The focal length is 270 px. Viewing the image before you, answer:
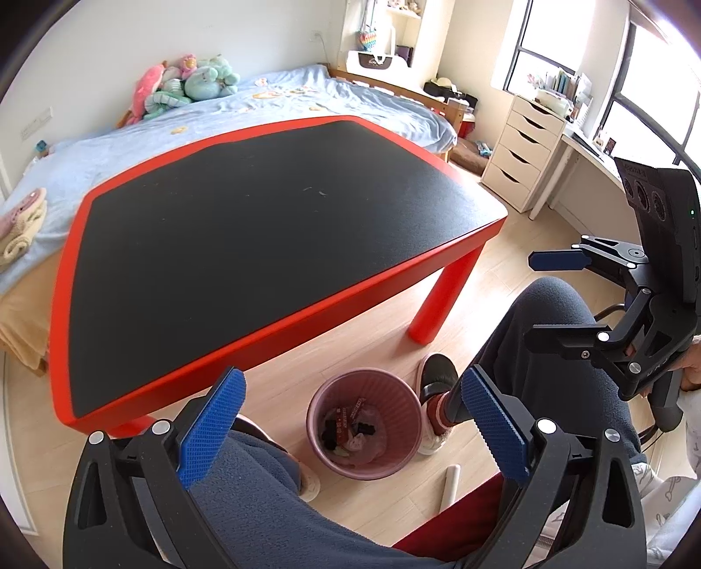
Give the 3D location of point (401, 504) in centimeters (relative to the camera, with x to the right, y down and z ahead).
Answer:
(11.3, 49.9, 49.7)

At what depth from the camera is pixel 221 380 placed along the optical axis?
0.302 feet

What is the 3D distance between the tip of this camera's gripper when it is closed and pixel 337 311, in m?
0.14

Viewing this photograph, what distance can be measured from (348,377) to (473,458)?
0.44 m

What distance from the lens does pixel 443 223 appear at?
0.35m

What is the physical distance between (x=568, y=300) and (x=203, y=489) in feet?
1.29

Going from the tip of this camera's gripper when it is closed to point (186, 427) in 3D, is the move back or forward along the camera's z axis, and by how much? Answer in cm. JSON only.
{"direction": "back", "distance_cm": 6.5}

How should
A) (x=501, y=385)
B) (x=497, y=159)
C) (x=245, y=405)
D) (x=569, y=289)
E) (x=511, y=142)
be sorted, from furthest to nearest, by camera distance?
1. (x=497, y=159)
2. (x=511, y=142)
3. (x=245, y=405)
4. (x=501, y=385)
5. (x=569, y=289)

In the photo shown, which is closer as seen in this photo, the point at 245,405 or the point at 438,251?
the point at 438,251

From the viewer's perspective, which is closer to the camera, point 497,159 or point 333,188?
point 333,188

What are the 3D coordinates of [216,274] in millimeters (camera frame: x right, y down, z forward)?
(-142, -23, 253)

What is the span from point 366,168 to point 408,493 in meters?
0.71

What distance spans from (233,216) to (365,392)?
44.3 cm

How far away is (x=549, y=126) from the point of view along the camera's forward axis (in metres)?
0.94

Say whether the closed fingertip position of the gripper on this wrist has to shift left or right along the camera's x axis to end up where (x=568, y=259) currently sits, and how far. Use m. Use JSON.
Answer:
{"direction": "right", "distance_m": 0.184}

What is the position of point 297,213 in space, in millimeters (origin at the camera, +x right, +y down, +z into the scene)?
(-71, -105, 324)

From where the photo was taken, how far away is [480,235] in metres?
0.37

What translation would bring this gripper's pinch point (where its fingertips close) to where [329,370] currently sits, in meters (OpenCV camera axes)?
(-0.065, 0.162, 0.562)

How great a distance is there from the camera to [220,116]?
749mm

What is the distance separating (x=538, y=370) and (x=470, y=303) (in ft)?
2.23

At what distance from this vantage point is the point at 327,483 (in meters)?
0.52

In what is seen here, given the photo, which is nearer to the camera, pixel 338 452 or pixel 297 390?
pixel 338 452

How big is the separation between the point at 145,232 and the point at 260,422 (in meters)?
0.50

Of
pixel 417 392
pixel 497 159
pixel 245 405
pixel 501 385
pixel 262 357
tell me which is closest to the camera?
pixel 262 357

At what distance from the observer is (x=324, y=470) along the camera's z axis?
1.753ft

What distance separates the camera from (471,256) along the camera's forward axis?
0.50 meters

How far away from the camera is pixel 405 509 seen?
49.0 centimetres
